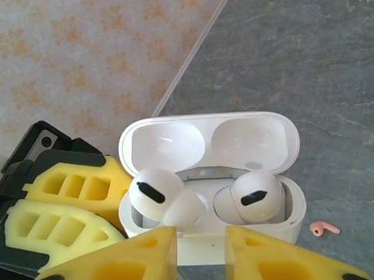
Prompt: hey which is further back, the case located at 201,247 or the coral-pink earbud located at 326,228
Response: coral-pink earbud

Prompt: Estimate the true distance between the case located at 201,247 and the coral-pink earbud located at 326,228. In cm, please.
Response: 31.8

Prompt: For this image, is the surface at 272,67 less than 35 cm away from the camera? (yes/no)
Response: no

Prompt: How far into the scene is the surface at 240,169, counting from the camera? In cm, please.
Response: 10.8

